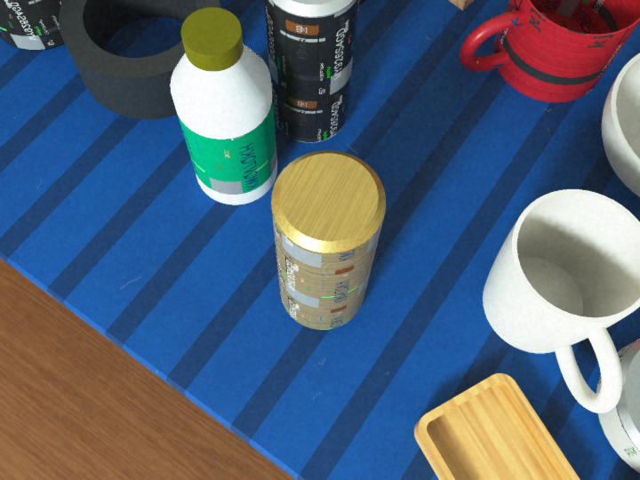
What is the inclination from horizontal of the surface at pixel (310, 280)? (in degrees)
90
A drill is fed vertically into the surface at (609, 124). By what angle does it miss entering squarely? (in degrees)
87
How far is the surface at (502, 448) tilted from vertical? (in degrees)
90
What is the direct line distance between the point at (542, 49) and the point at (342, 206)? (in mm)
227
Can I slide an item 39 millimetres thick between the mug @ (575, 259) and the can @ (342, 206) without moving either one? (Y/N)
Y
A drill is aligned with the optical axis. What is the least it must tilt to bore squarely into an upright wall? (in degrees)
67
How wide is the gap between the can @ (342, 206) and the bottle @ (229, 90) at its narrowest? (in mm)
52
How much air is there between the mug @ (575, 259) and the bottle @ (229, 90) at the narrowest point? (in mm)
150
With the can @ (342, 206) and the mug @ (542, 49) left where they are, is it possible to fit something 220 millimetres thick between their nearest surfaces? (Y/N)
N
